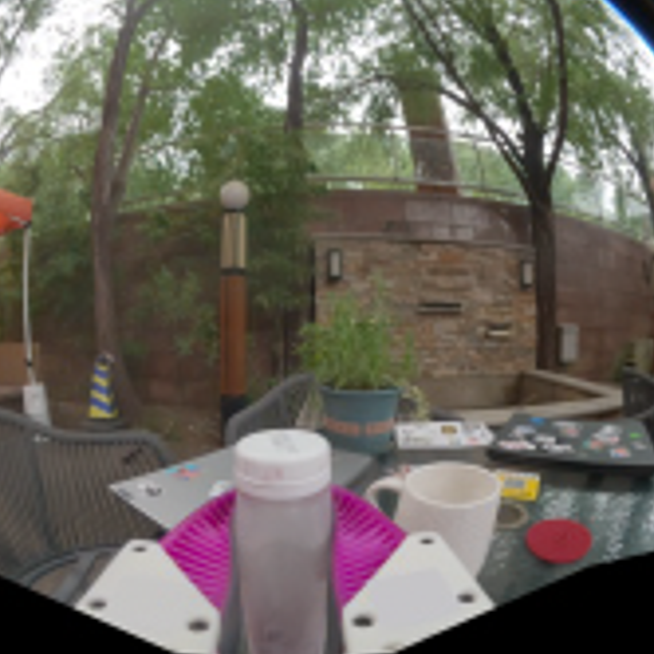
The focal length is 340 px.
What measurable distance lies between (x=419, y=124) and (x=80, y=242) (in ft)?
12.415

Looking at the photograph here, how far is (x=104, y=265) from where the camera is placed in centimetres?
271.6

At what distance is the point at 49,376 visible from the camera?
2777 millimetres

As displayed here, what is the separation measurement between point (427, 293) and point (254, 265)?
1.732m

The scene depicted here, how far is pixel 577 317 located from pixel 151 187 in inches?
199.42

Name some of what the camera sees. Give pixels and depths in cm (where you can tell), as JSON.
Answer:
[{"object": "red lid", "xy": [557, 541]}, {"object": "glass table", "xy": [592, 529]}, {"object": "wicker chair", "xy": [1, 494]}, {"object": "clear plastic bottle", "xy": [285, 537]}, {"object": "white cup", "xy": [451, 514], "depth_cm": 21.3}]

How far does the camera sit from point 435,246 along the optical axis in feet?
11.125

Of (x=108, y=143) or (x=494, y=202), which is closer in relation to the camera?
(x=108, y=143)

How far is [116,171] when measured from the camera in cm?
266.7

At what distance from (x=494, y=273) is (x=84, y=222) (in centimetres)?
428.4

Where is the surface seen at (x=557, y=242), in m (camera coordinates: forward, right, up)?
(3.439, 2.898, 1.095)

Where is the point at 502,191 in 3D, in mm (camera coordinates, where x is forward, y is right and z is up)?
(3434, 2103, 1617)

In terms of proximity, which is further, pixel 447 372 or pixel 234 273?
pixel 447 372

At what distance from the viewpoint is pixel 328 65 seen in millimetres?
3110

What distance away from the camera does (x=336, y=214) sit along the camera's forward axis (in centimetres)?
330.9

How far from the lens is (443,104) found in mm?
3275

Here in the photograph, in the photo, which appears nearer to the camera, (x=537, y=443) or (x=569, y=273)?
(x=537, y=443)

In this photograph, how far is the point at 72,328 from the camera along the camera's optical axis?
2757 mm
